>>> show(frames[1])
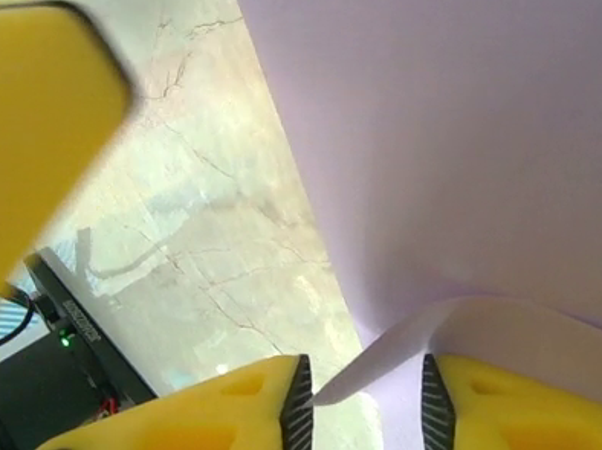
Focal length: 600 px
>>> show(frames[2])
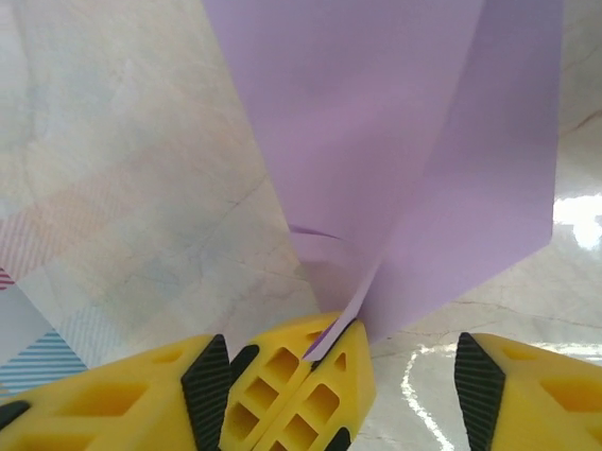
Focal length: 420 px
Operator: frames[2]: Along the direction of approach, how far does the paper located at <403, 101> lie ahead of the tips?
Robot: 6 centimeters
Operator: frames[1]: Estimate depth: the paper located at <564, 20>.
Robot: 5 centimeters
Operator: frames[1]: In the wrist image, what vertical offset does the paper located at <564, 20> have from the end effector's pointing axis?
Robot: up by 6 centimeters
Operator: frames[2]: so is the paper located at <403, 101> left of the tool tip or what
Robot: no
